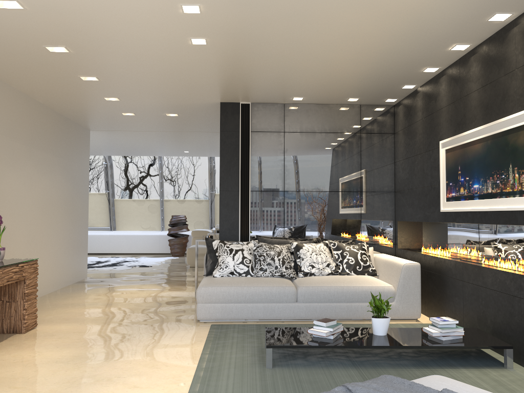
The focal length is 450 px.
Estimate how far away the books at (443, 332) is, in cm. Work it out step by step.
Opposite edges: (422, 330), (464, 334)
True size ≈ 36.0 cm
Apparent size = sqrt((464 - 422)^2 + (334 - 330)^2) = 42 px
Depth = focal length * true size / apparent size = 450 * 36.0 / 42 = 385.7 cm
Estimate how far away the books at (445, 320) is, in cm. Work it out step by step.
Opposite edges: (430, 320), (458, 320)
True size ≈ 24.1 cm
Apparent size = 458 - 430 = 28 px
Depth = focal length * true size / apparent size = 450 * 24.1 / 28 = 387.3 cm
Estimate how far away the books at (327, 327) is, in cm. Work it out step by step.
Opposite edges: (307, 329), (342, 329)
True size ≈ 30.4 cm
Apparent size = 342 - 307 = 35 px
Depth = focal length * true size / apparent size = 450 * 30.4 / 35 = 390.9 cm
